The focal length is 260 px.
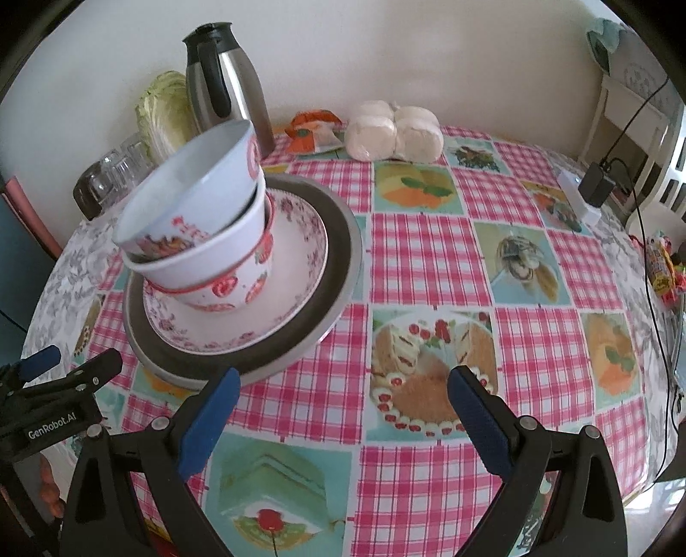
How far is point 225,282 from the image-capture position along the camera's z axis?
0.508 feet

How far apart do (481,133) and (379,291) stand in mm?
450

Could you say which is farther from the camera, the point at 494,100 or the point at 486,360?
the point at 494,100

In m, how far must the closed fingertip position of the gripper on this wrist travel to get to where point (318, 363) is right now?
0.09

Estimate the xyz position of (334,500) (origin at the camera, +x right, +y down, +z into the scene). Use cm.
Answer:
(-0.6, 15.6, 15.4)

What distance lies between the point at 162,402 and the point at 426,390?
0.808ft

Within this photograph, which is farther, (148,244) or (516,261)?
(516,261)

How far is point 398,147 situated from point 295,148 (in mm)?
158

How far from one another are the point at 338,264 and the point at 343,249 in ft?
0.05

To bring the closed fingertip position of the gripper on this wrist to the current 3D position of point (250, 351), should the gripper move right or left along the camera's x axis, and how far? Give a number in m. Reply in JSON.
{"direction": "left", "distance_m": 0.062}

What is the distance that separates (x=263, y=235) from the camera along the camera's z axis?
16.4 cm

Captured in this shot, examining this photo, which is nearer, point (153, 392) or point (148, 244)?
point (148, 244)

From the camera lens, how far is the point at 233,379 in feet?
0.33

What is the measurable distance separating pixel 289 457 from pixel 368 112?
0.44 m

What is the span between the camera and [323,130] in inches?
14.18

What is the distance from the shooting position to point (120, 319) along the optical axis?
0.827 feet

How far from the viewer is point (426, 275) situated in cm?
25.2

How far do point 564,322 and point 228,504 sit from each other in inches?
14.46

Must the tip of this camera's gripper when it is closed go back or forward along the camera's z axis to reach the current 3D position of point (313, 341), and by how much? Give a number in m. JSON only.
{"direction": "forward", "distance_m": 0.035}

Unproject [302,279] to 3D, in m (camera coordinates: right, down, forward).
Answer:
(-0.033, -0.012, 0.219)

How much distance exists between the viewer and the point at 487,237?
272 mm

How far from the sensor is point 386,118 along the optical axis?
311 millimetres

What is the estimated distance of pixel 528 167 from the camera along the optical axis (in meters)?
0.36

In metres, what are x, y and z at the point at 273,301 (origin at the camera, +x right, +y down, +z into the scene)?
(-0.057, 0.006, 0.215)

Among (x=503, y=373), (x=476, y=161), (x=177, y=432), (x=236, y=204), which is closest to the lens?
(x=177, y=432)

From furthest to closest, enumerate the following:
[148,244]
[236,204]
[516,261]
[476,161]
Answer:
[476,161] → [516,261] → [236,204] → [148,244]

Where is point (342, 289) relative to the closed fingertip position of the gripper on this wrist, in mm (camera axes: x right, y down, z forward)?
(-1, -40, 55)
